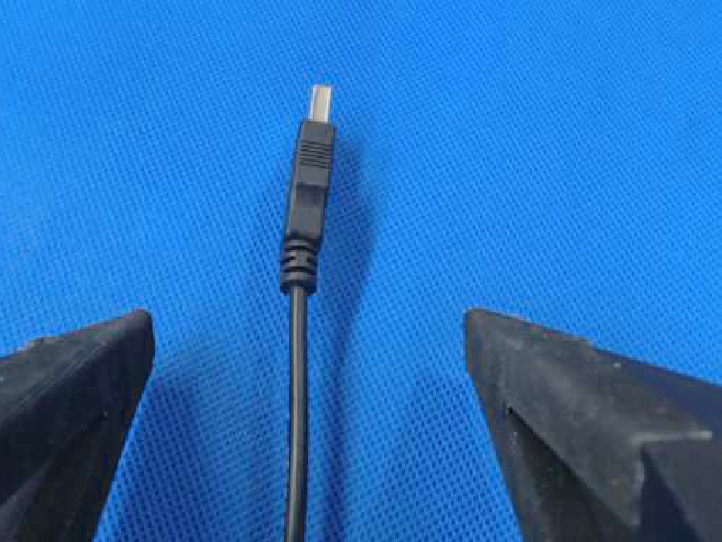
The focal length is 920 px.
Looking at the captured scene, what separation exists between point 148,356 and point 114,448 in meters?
0.02

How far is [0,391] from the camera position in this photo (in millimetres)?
107

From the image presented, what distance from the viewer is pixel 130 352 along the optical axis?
14.6 centimetres

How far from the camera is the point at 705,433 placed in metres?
0.10

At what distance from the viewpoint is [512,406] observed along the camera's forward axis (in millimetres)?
139

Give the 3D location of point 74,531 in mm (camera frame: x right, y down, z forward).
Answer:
(-39, 35, 123)

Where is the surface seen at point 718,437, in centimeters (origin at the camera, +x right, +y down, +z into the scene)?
(3.6, 1.7, 9.5)

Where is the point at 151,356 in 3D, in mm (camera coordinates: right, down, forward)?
(-37, 15, 161)

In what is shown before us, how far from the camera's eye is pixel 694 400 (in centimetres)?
10.6

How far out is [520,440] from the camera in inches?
5.38

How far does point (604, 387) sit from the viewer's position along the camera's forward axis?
0.11m

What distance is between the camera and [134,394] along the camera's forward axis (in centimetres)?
15.4

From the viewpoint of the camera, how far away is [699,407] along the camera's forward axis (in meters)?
0.10
